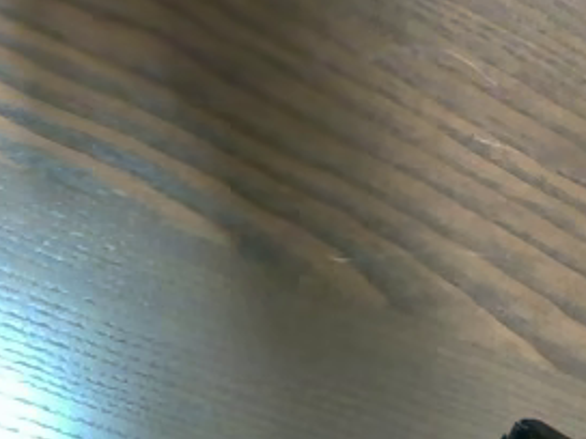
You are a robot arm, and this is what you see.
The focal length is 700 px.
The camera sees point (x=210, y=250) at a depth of 9.2 inches.
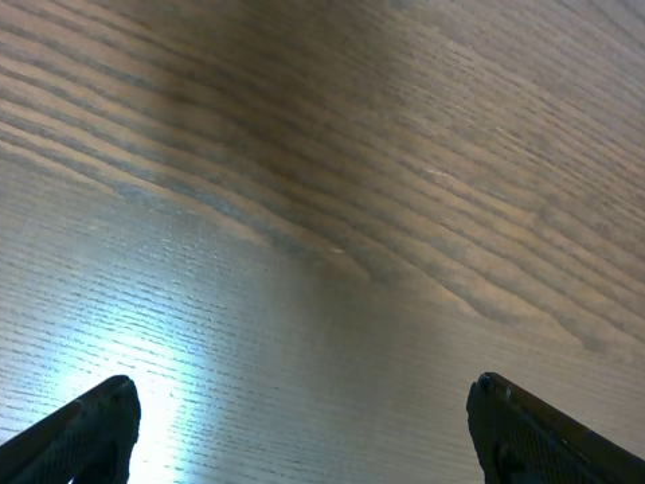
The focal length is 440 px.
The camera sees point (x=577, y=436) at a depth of 2.7 inches.
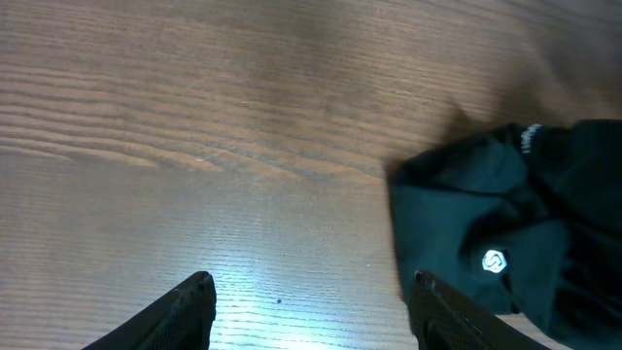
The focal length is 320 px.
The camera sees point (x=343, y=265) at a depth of 12.4 inches.
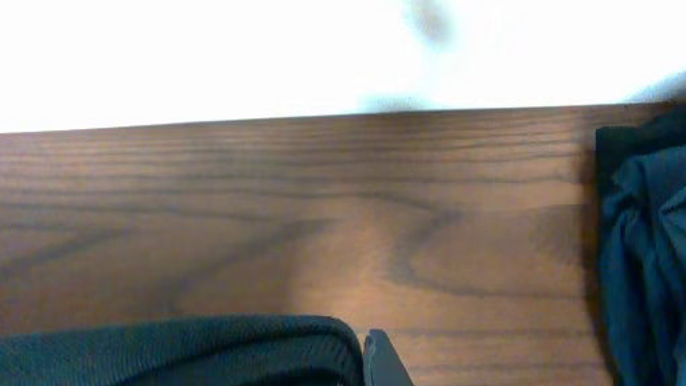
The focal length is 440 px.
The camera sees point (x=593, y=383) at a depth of 8.9 inches.
